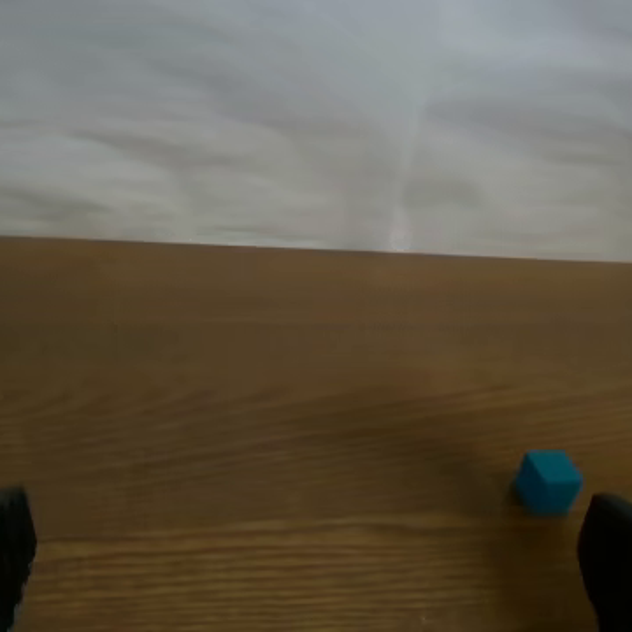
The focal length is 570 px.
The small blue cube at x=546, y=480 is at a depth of 33.7cm.
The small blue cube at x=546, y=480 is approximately 3.9cm in width.
